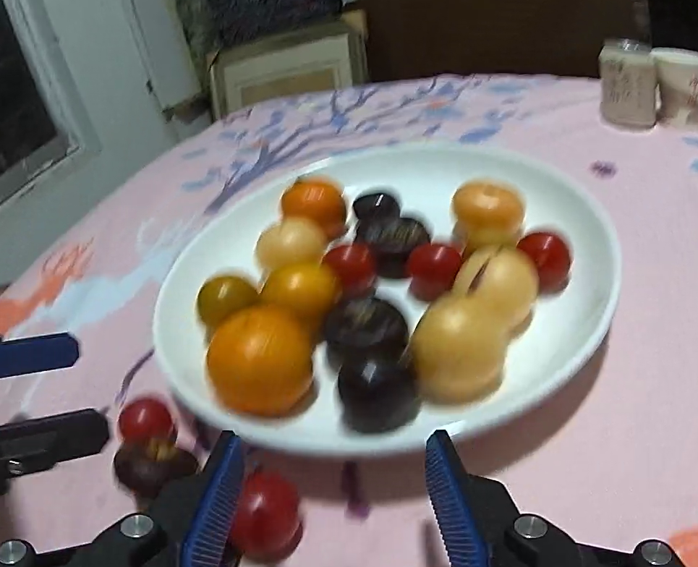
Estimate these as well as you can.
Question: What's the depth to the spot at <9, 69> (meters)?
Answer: 1.030 metres.

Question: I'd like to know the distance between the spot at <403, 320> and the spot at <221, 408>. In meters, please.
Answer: 0.089 metres.

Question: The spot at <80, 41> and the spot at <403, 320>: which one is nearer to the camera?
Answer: The spot at <403, 320>.

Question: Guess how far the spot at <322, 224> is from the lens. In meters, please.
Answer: 0.287 metres.

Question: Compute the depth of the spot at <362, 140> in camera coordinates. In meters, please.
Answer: 0.477 metres.

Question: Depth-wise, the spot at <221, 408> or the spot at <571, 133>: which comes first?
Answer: The spot at <221, 408>.

